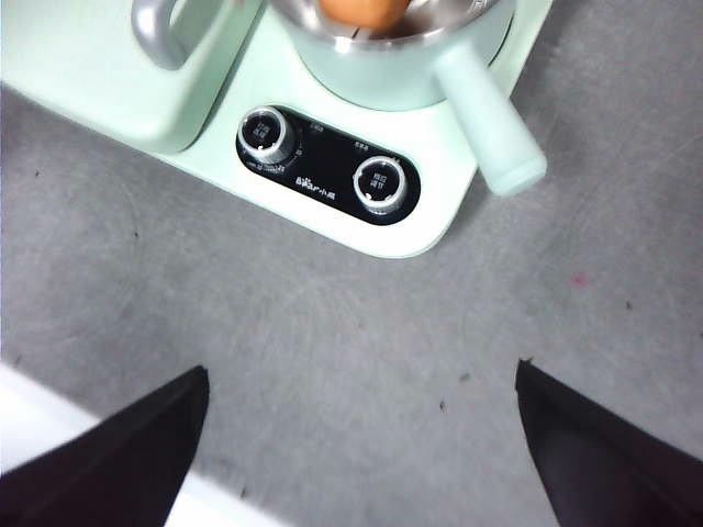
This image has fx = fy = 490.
TCP delta to the steamer located at column 395, row 66: right by 0.019 m; up by 0.074 m; forward by 0.186 m
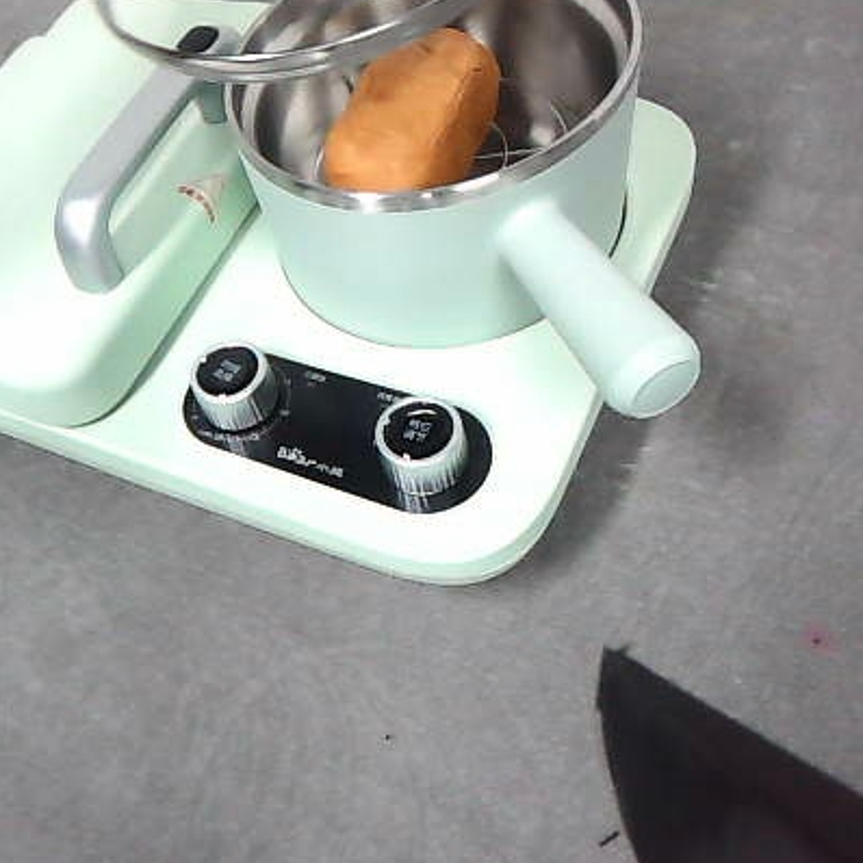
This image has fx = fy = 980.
TCP delta to the steamer located at column 447, row 198: right by 0.053 m; up by 0.033 m; forward by 0.241 m
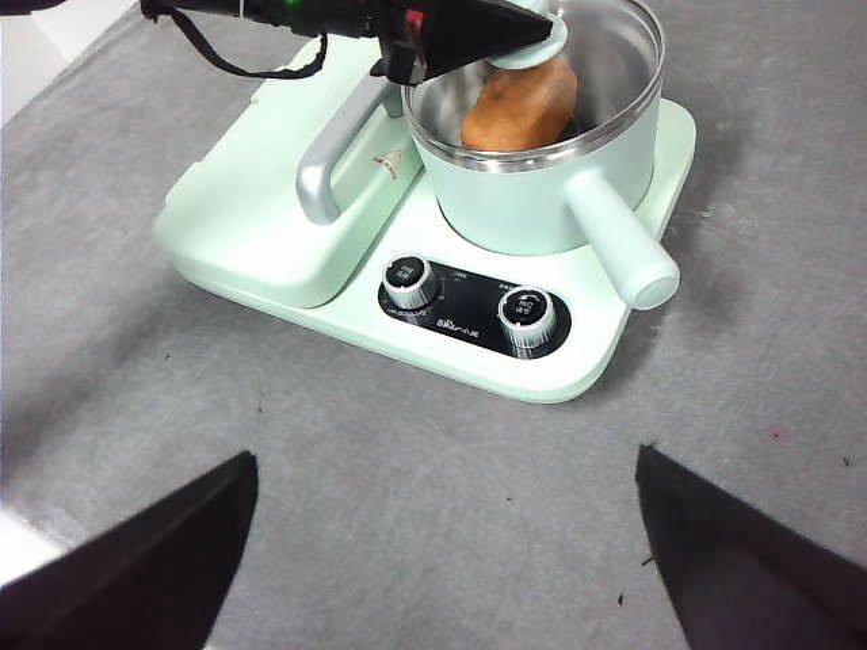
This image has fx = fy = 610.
TCP delta to the potato located at column 522, row 107: right by 0.047 m; up by 0.060 m; forward by 0.290 m
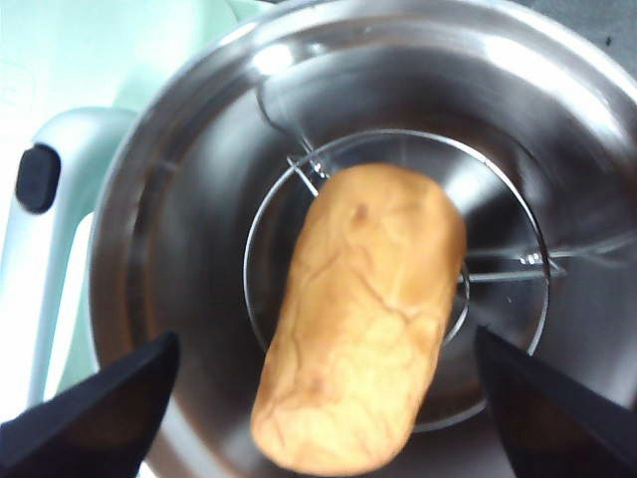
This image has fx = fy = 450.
TCP delta to the orange-brown potato located at column 360, row 315: right by 0.007 m; up by 0.015 m; back by 0.009 m
